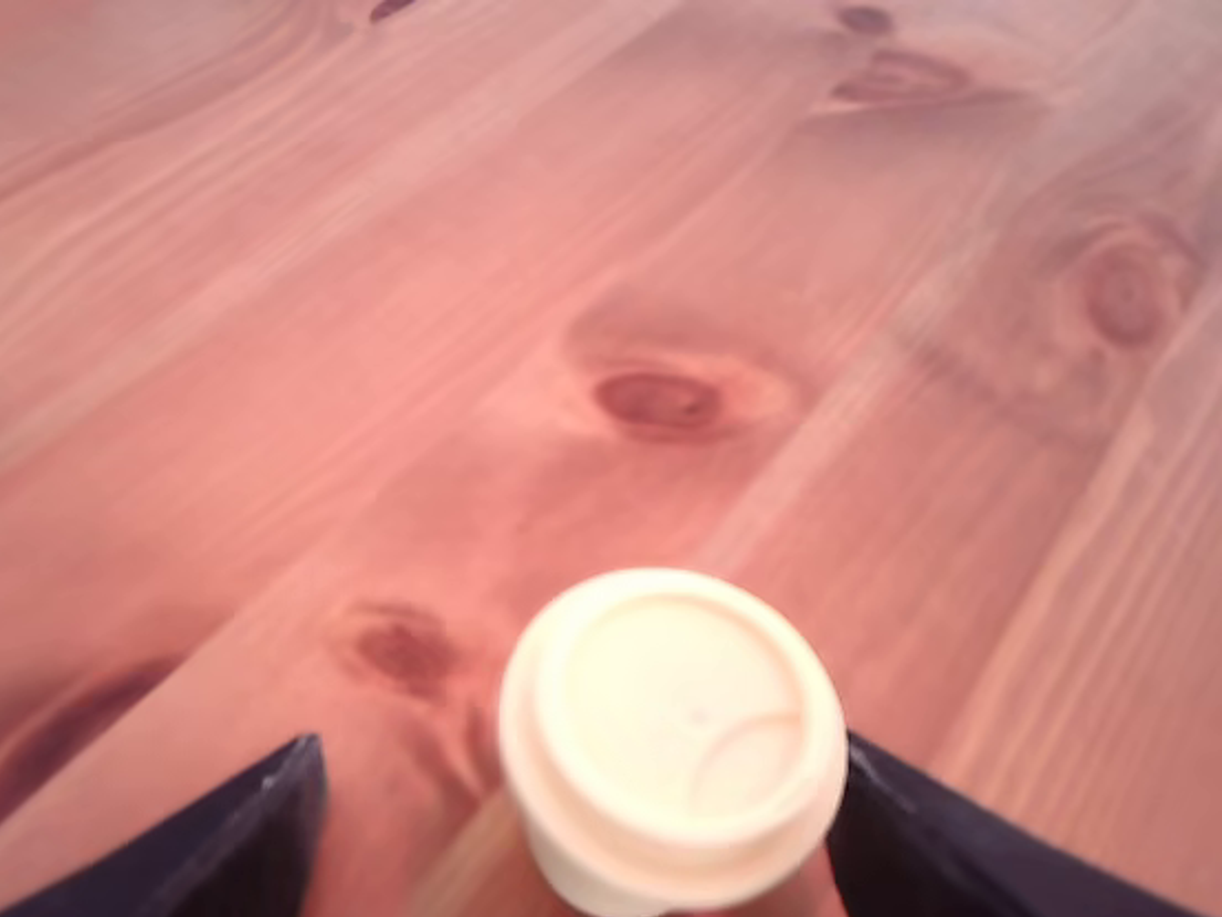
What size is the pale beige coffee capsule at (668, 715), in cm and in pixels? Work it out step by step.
True size ≈ 3.5 cm
Endpoints: (644, 571), (701, 909)
Apparent size = √((701 - 644)² + (909 - 571)²) = 343 px
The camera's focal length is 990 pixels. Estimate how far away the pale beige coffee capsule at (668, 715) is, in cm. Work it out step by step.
Depth = focal length × true size / apparent size = 990 × 3.5 / 343 = 10.1 cm
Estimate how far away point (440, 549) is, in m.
0.16
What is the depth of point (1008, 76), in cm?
25.5
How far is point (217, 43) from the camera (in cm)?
22.9
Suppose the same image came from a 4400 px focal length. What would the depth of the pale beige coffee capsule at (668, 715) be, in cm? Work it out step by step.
Depth = focal length × true size / apparent size = 4400 × 3.5 / 343 = 44.9 cm
